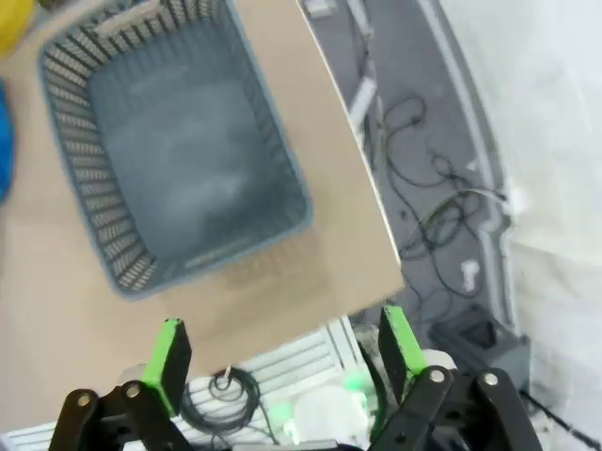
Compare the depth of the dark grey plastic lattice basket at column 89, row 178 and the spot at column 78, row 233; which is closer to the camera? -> Closer: the dark grey plastic lattice basket at column 89, row 178
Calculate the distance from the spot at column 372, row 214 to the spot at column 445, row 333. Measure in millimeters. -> Straight line: 1329 millimeters.
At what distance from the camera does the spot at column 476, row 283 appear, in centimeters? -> Close to 158.5 centimeters.
